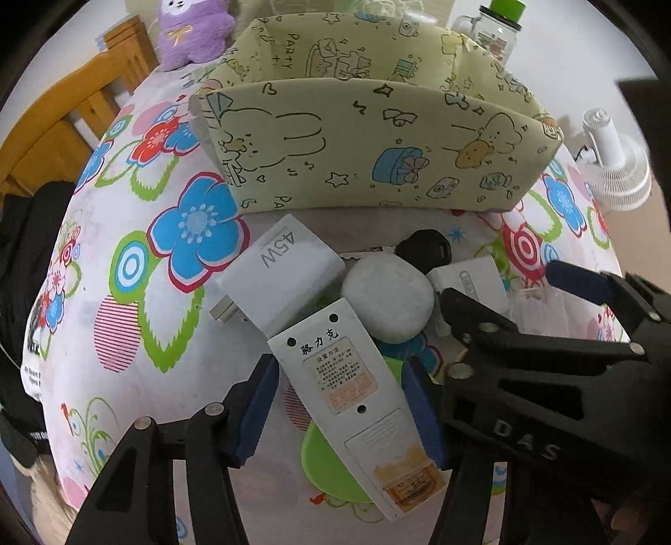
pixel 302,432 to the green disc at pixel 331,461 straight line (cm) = 2.5
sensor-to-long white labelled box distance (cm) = 11.0
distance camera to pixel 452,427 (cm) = 6.2
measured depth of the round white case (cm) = 13.6
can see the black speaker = No.
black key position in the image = 424,247
